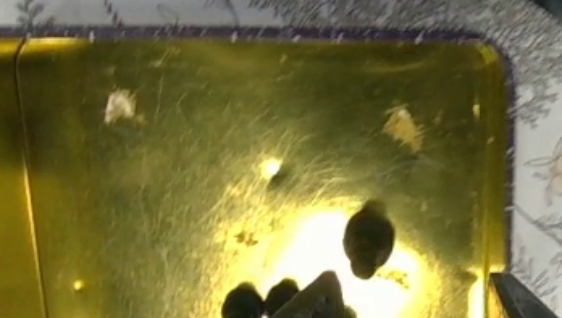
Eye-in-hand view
Estimate depth: the yellow tin located at x=133, y=178.
Roughly 10.7 in.
What's the distance from my viewpoint to the surface at x=0, y=21?
Roughly 10.7 in.
Estimate the distance between the camera and the surface at x=430, y=179.
Roughly 10.0 in.
the surface at x=49, y=126 further than 30 in from cam
(yes/no)
No.
Would you say the surface at x=120, y=100 lies more than 20 in from where the camera is? (yes/no)
No.
Quick one: depth of the surface at x=75, y=179?
Roughly 10.9 in.
What's the depth to the surface at x=96, y=215?
Roughly 10.9 in.
